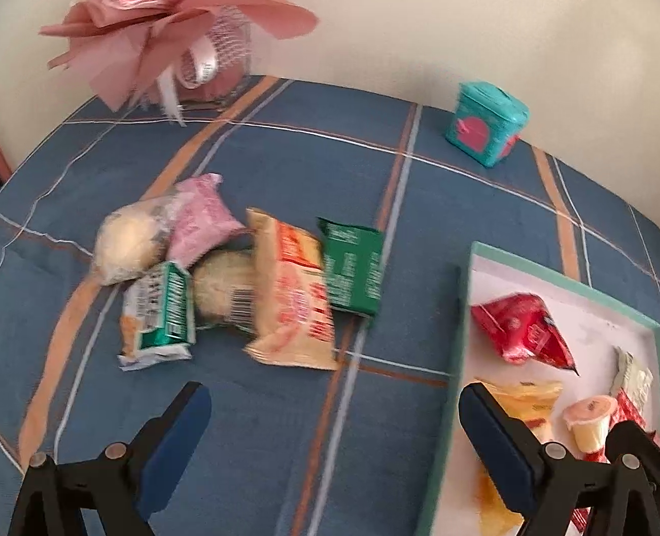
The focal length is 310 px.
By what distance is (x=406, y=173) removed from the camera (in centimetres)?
30.6

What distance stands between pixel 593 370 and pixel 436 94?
41.4cm

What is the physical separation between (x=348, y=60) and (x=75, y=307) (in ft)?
1.516

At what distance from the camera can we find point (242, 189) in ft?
0.912

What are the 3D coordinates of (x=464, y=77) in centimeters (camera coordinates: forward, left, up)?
(36.2, -19.3, 28.3)

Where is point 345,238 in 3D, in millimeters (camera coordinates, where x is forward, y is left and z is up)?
(226, -11, 22)

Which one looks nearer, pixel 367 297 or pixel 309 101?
pixel 367 297

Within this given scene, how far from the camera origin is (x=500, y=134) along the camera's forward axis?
0.978ft

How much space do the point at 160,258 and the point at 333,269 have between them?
12.6cm

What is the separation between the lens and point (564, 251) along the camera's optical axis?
27.2 centimetres

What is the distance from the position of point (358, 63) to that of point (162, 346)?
1.458 ft

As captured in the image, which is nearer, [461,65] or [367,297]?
[367,297]

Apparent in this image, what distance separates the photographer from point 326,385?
0.191m

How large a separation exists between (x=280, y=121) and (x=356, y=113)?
0.327ft

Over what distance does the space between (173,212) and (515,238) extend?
11.98 inches

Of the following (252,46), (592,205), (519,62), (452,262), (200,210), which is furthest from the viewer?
(252,46)

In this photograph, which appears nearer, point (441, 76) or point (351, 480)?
point (351, 480)

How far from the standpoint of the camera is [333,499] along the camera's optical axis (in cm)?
15.0

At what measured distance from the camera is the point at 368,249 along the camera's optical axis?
222mm

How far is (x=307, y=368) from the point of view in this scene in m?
0.196

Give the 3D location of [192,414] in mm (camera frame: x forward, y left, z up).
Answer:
(83, 44, -45)

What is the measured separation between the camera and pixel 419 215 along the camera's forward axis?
10.84 inches

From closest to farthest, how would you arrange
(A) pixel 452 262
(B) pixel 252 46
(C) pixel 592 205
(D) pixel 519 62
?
(A) pixel 452 262 → (D) pixel 519 62 → (C) pixel 592 205 → (B) pixel 252 46
